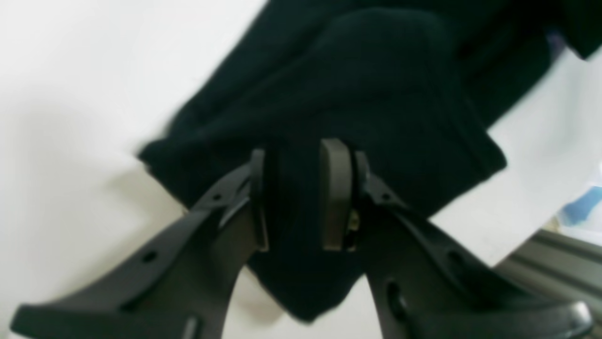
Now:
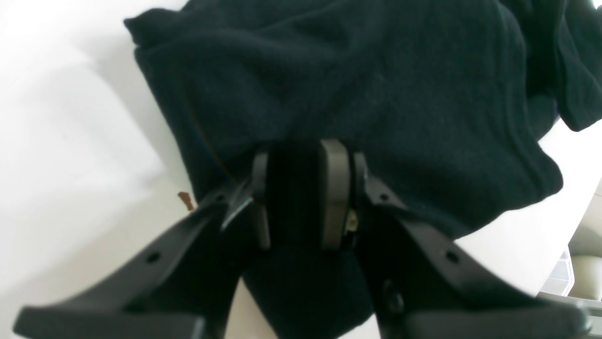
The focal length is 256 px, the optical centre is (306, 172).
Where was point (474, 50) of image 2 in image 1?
[369, 40]
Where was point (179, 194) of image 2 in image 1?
[176, 202]
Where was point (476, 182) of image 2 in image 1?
[381, 158]
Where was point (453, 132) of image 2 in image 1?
[358, 119]
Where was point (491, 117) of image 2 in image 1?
[398, 95]
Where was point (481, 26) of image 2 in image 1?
[372, 15]
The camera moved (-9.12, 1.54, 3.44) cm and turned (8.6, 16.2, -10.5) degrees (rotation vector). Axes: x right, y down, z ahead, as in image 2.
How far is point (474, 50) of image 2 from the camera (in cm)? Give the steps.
Match in image 1: (369, 40)
Lens distortion: small
With the camera's turn undone = (369, 40) rotated by (-8.6, -16.2, 10.5) degrees = (312, 95)
Disparity in x = 312 - 474 = -162 px
Pixels from centre = 312 - 306 = 6 px
Depth = (focal length * move right - pixels from centre * move ahead) / disparity = (256 * (-9.12) - 6 * 3.44) / (-162) = (-2334.72 - 20.64) / (-162) = -2355.36 / (-162) = 14.5 cm
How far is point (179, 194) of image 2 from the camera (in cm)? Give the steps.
Match in image 1: (176, 202)
Lens distortion: small
With the camera's turn undone = (176, 202) rotated by (-8.6, -16.2, 10.5) degrees = (53, 215)
Disparity in x = 53 - 179 = -126 px
Pixels from centre = 53 - 306 = -253 px
Depth = (focal length * move right - pixels from centre * move ahead) / disparity = (256 * (-9.12) - (-253) * 3.44) / (-126) = (-2334.72 - (-870.32)) / (-126) = -1464.4 / (-126) = 11.6 cm
